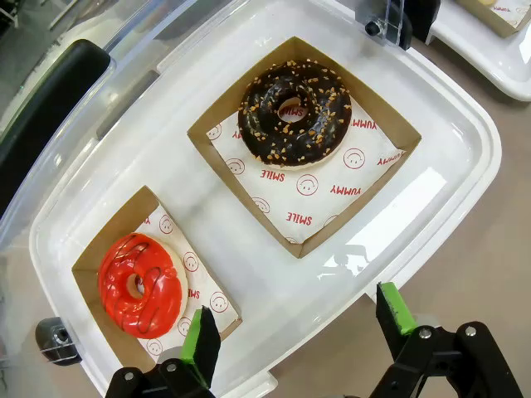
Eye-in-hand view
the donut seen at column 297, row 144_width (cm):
9.3
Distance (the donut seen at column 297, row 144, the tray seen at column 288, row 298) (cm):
12.1
